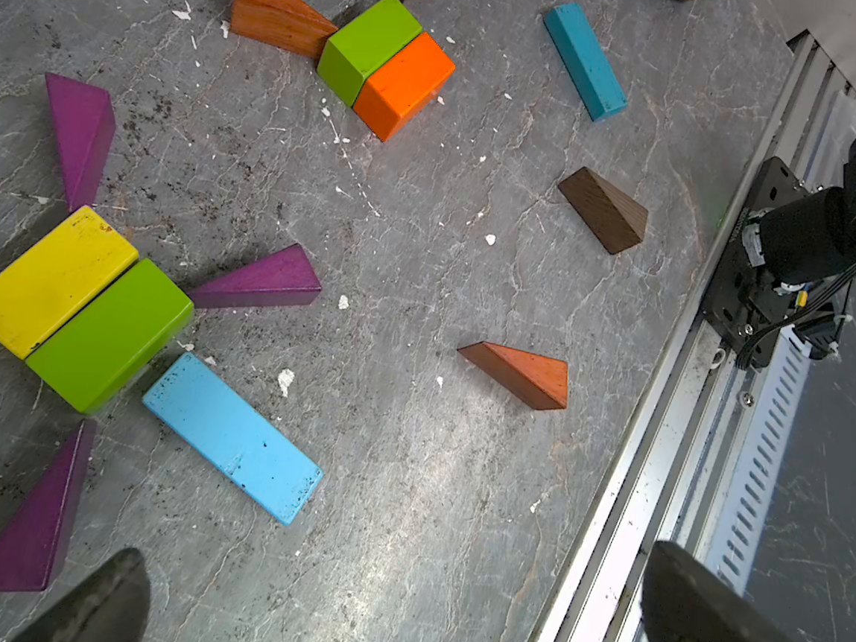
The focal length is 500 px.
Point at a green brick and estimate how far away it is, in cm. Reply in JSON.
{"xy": [108, 336], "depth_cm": 20.8}
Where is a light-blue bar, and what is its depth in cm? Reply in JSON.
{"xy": [232, 434], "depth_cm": 23.0}
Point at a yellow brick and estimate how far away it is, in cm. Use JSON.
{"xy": [49, 279], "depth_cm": 20.5}
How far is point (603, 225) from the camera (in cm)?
35.5
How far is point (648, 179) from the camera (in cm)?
40.5
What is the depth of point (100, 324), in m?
0.207
